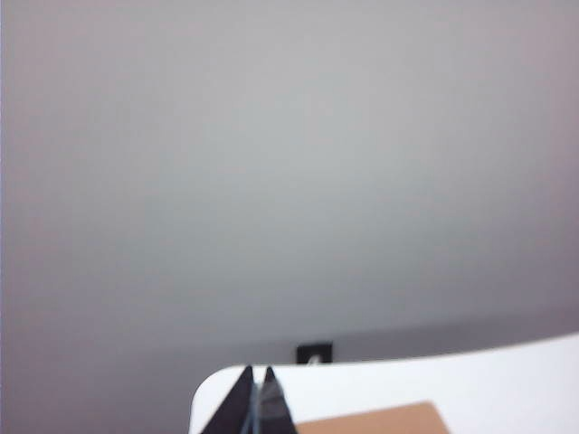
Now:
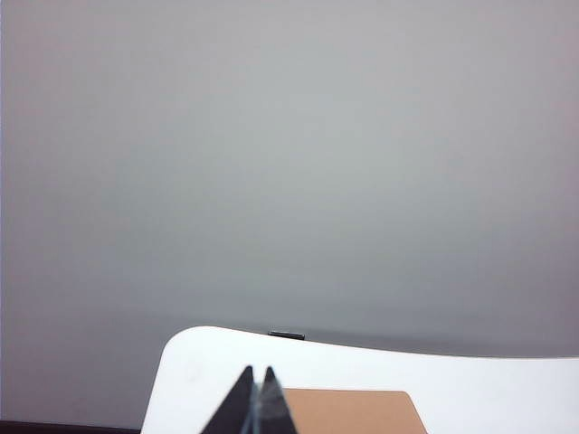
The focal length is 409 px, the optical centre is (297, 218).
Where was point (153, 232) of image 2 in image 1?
[169, 273]
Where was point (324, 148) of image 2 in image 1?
[315, 164]
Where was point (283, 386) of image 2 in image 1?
[311, 416]
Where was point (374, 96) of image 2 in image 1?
[355, 105]
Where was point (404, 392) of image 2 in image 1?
[428, 401]
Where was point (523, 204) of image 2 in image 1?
[524, 178]
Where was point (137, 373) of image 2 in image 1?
[181, 403]
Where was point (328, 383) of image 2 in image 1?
[354, 405]
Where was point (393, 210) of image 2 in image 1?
[395, 208]
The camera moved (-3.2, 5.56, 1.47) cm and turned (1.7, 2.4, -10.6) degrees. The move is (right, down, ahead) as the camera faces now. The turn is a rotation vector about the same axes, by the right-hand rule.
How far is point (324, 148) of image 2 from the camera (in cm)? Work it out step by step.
Same point in image 1: (315, 164)
Lens distortion: small
With the camera's turn undone = (315, 164) rotated by (-1.7, -2.4, 10.6) degrees = (306, 179)
Shift in y = 179 - 148 = 31 px
Pixels from centre = 179 - 218 = -39 px
Depth = (focal length * move down - pixels from centre * move ahead) / shift = (409 * 5.56 - (-39) * 1.47) / 31 = (2274.04 - (-57.33)) / 31 = 2331.37 / 31 = 75.2 cm
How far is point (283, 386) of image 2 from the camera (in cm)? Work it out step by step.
Same point in image 1: (311, 416)
Lens distortion: small
With the camera's turn undone = (311, 416) rotated by (-1.7, -2.4, 10.6) degrees = (256, 429)
Shift in y = 429 - 386 = 43 px
Pixels from centre = 429 - 218 = 211 px
Depth = (focal length * move down - pixels from centre * move ahead) / shift = (409 * 5.56 - 211 * 1.47) / 43 = (2274.04 - 310.17) / 43 = 1963.87 / 43 = 45.7 cm
